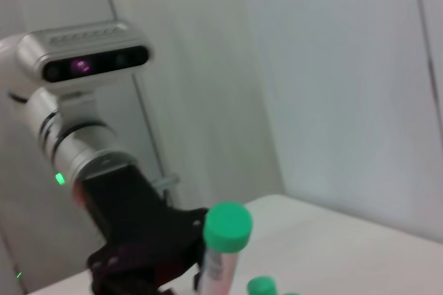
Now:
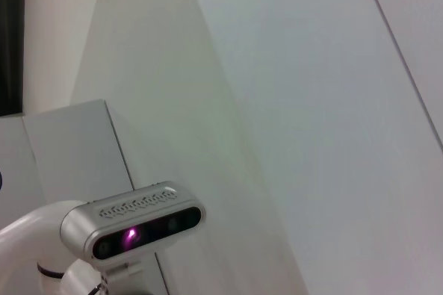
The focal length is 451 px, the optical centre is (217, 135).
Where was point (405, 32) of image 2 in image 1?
out of view
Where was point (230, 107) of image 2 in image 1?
out of view
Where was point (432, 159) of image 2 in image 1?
[406, 17]
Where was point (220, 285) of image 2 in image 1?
[195, 122]
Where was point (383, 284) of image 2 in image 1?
[338, 132]
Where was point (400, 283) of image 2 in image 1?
[353, 132]
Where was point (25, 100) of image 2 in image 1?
out of view
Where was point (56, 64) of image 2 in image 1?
out of view
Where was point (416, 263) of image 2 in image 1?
[370, 116]
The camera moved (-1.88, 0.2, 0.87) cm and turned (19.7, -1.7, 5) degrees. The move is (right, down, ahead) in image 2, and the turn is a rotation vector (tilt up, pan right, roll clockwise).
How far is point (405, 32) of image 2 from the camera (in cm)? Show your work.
Same point in image 1: out of view, so can't triangulate
Estimated depth ≈ 49.0 cm
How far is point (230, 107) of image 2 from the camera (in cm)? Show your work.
Same point in image 1: out of view, so can't triangulate
Estimated depth ≈ 103.7 cm
